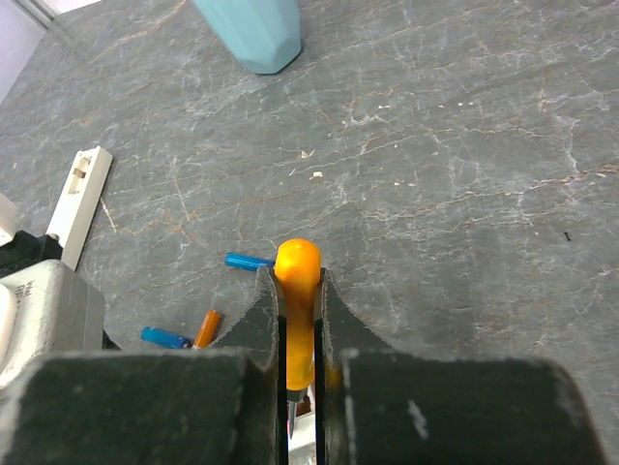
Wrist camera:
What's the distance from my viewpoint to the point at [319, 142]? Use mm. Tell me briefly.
The point at [319, 142] appears at a camera distance of 313 millimeters.

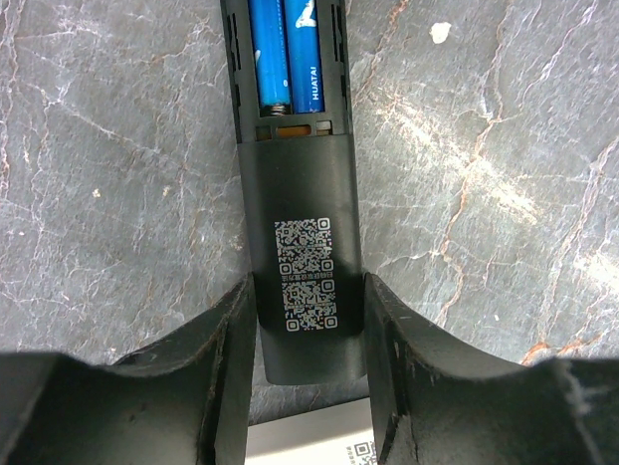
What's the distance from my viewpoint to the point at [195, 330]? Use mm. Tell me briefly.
The point at [195, 330] appears at a camera distance of 93 millimeters.

